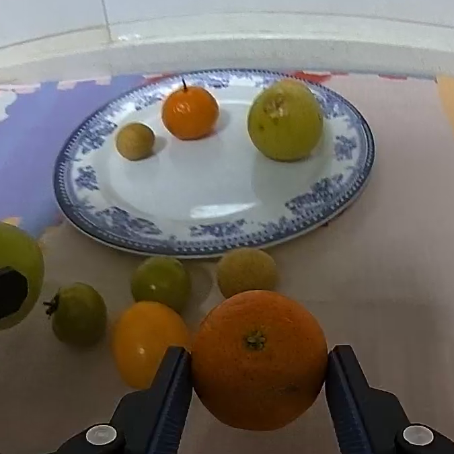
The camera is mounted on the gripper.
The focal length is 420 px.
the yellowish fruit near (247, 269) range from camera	0.188 metres
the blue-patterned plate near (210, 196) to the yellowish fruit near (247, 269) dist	0.079 metres
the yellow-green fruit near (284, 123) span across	0.048 metres
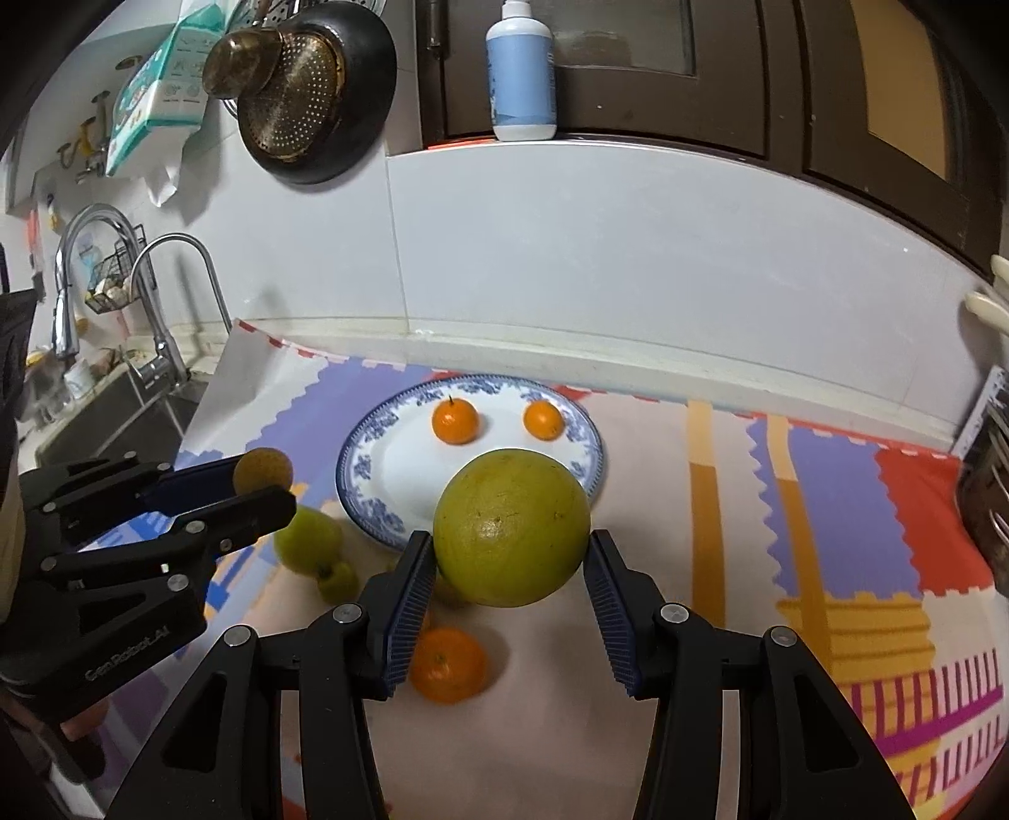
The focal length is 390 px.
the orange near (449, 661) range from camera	0.165 metres
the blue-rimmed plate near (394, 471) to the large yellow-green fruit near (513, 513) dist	0.231 metres
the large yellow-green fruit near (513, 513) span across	0.047 metres
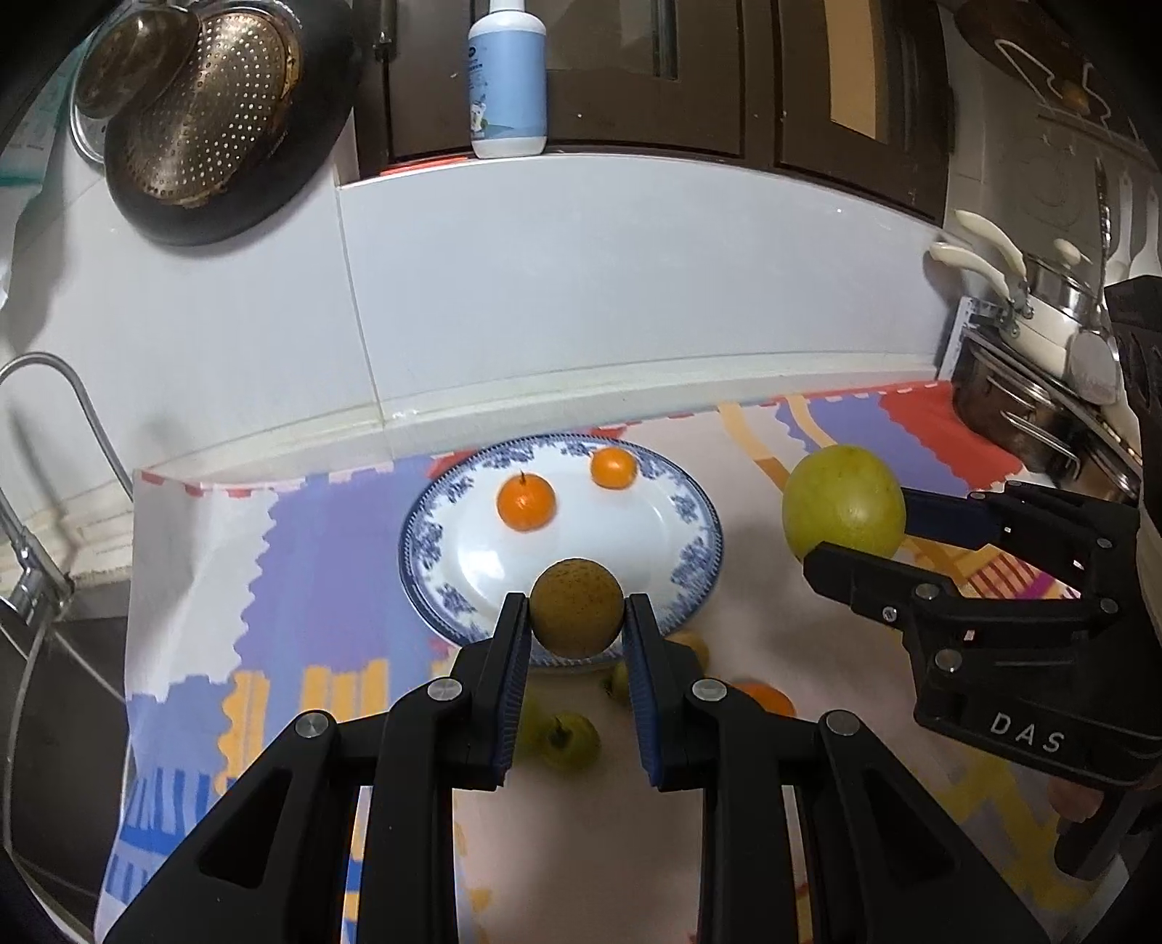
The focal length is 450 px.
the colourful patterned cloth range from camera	0.259 metres
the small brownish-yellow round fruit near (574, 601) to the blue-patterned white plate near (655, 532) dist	0.208 metres
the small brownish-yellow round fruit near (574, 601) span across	0.024 metres
